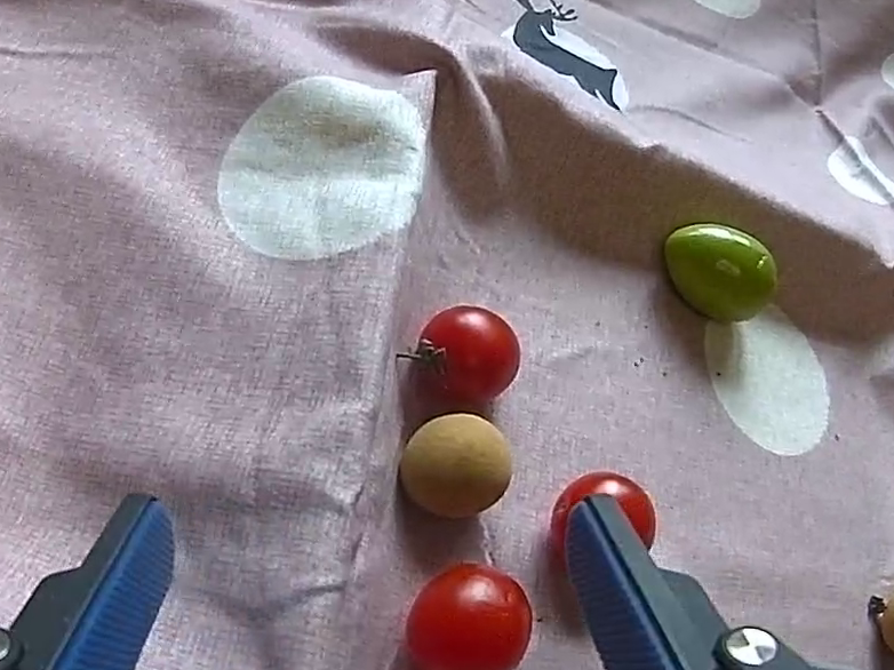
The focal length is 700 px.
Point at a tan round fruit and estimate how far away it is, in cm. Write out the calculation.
Pixel: (457, 459)
Edge pixels: (399, 465), (511, 465)
Size in the image = 511 - 399 = 112 px
Real size ≈ 2.8 cm
Distance = focal length * real size / size in the image = 700 * 2.8 / 112 = 17.5 cm
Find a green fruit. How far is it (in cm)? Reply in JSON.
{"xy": [724, 273], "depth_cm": 23.3}
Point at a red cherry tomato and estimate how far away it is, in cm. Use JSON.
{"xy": [470, 619], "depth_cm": 14.3}
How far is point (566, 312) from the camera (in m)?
0.232
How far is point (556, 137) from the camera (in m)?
0.240
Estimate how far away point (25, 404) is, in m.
0.164
